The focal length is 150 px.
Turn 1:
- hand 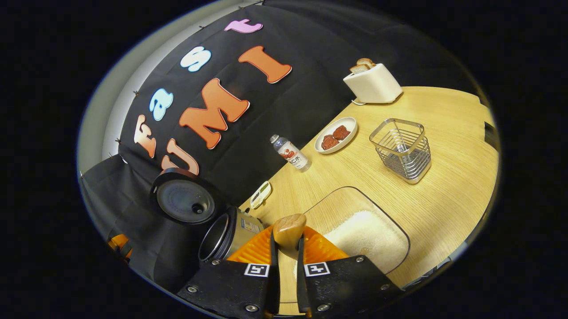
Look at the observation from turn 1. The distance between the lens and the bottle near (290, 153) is 51 centimeters.
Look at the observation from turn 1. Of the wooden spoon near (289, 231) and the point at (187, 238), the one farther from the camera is the point at (187, 238).
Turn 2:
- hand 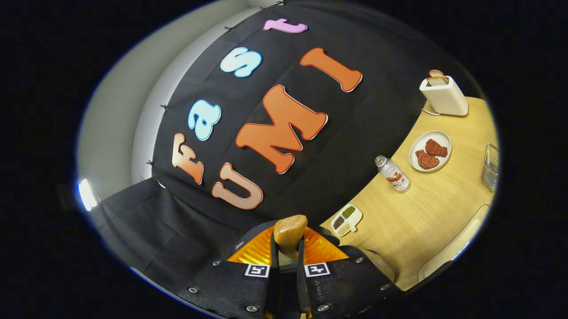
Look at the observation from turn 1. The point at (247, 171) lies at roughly 80 centimeters from the camera.
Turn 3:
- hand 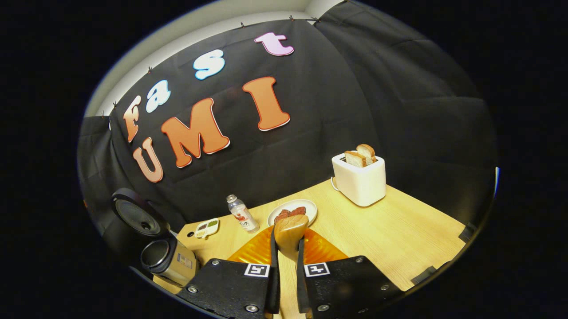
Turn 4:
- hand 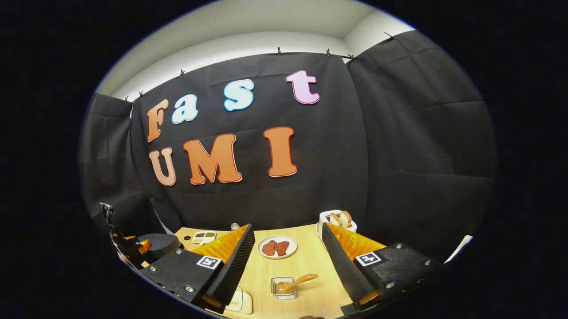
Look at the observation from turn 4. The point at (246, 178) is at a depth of 76 centimeters.
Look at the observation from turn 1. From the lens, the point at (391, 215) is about 17 centimeters away.
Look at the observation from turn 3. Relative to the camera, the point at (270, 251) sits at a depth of 9 centimeters.
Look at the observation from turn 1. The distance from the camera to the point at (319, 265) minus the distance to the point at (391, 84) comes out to -24 centimeters.
